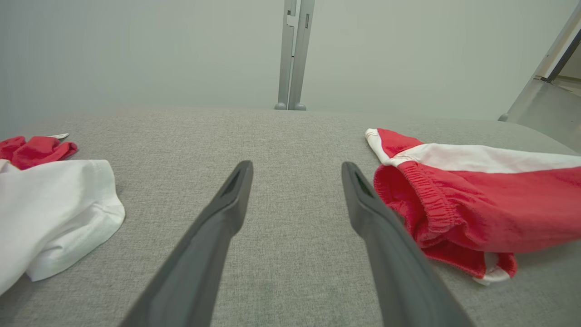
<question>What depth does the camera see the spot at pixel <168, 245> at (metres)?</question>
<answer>0.178m</answer>
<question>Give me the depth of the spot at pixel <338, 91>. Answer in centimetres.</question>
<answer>75.2cm</answer>
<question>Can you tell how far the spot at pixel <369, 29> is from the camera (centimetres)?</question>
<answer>64.7cm</answer>
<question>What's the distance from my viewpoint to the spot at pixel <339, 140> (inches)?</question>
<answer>13.0in</answer>
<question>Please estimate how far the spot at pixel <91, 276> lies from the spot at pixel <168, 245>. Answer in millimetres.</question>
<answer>54mm</answer>
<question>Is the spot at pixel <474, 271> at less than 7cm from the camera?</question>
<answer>no</answer>
